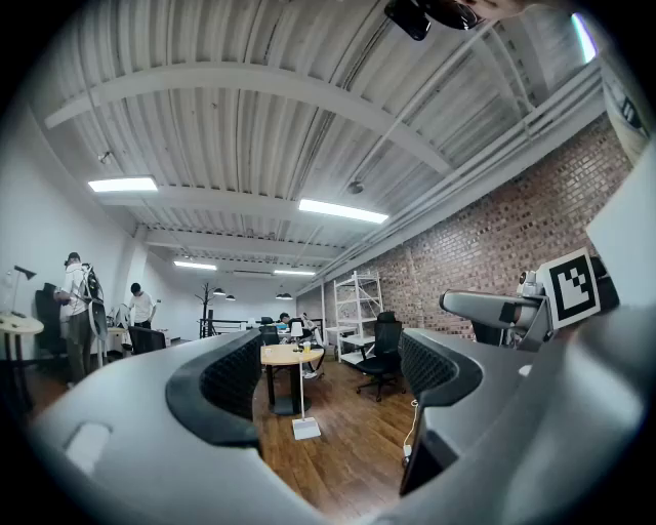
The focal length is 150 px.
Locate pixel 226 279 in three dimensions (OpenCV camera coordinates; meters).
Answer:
(-4.041, 0.852, 5.237)

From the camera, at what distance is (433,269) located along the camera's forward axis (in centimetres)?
214.1

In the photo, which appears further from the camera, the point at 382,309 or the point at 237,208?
the point at 382,309

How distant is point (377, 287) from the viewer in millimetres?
3208

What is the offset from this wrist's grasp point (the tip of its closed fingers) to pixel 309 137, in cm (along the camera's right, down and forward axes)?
(-25.0, -134.7, 131.3)

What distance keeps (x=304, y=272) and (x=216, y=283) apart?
363.7 centimetres

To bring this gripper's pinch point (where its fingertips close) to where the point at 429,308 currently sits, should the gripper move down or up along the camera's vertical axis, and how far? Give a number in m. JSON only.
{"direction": "down", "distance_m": 0.740}

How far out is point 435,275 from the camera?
6.876ft

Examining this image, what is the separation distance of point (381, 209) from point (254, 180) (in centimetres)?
218.9

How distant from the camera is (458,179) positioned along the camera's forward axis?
1.55 m

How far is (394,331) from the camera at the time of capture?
203.3cm

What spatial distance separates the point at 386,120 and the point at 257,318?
6.57 metres

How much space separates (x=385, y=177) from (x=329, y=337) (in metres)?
5.09

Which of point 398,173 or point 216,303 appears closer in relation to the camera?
point 398,173

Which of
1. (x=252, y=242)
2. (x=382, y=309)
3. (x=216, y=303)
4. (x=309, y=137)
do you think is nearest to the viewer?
(x=309, y=137)

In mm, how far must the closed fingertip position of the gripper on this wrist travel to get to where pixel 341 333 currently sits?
4055

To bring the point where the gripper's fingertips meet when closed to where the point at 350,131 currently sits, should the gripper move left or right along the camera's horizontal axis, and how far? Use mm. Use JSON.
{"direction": "right", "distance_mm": 190}

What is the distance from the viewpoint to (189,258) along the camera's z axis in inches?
136.75

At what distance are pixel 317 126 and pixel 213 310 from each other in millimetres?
6370

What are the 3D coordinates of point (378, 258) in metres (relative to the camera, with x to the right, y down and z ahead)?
(1.051, 0.036, 3.350)

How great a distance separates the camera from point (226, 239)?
317.1cm

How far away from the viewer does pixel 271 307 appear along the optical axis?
5796 millimetres

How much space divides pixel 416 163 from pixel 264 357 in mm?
3048

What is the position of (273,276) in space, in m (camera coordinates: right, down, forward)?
(-2.223, 0.729, 5.668)

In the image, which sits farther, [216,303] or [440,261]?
[216,303]

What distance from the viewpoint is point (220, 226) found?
2.85 metres

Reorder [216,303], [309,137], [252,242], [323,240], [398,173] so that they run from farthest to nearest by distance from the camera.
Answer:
1. [216,303]
2. [323,240]
3. [252,242]
4. [398,173]
5. [309,137]
